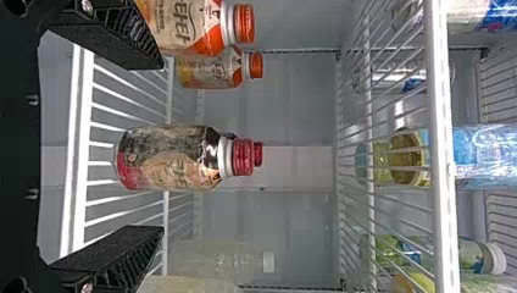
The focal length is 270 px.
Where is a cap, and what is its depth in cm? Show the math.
Pixel: (243, 25)
Opposite edges: (234, 23), (254, 23)
Span in the image = 254 - 234 = 20 px
Actual span ≈ 2.0 cm
Distance from the camera = focal length * actual span / span in the image = 270 * 2.0 / 20 = 27.0 cm
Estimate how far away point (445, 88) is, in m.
0.197
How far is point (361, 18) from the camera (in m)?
0.387
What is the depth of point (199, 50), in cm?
26.9
